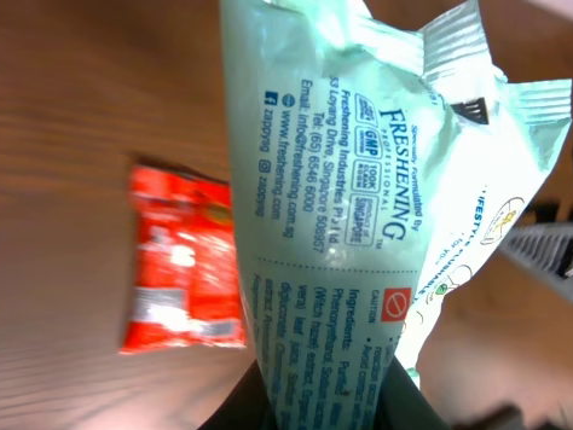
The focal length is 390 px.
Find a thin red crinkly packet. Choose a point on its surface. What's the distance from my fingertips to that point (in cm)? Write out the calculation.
Where the fingertips would meet: pixel (314, 356), depth ≈ 9.5 cm
Thin red crinkly packet: pixel (187, 308), depth ≈ 35.9 cm
Ahead = object depth - fingertip depth = 35.9 - 9.5 = 26.4 cm
Right of the fingertips ≈ -11.8 cm
Down from the fingertips ≈ 5.0 cm
Distance = √(ahead² + right² + down²) = √(26.4² + (-11.8)² + 5.0²) = 29.3 cm
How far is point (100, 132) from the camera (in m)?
0.35
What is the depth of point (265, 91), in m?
0.07
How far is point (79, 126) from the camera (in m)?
0.34
